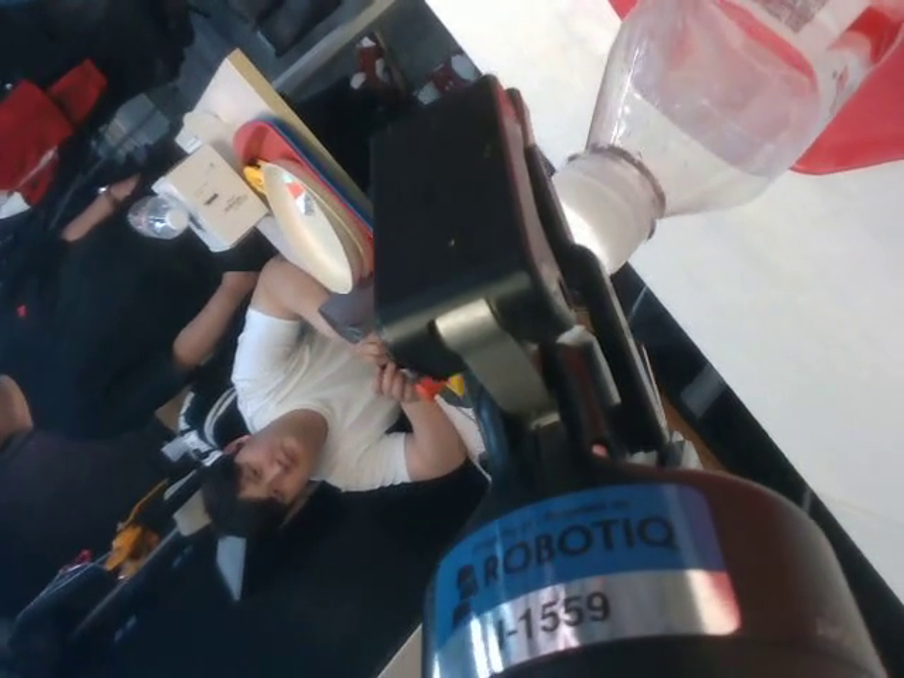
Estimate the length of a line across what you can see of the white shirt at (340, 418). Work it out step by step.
True size ≈ 46.9 cm
Endpoints: (238, 342), (406, 468)
Size in pixels = √((406 − 238)² + (468 − 342)²) = 210 px
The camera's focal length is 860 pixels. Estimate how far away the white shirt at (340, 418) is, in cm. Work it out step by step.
Distance = focal length × true size ÷ size in pixels = 860 × 46.9 ÷ 210 = 192.1 cm
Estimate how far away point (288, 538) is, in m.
3.470
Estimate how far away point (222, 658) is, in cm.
349.2
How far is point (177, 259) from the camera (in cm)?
212.7
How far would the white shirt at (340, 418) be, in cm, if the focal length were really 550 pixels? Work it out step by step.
Distance = focal length × true size ÷ size in pixels = 550 × 46.9 ÷ 210 = 122.8 cm
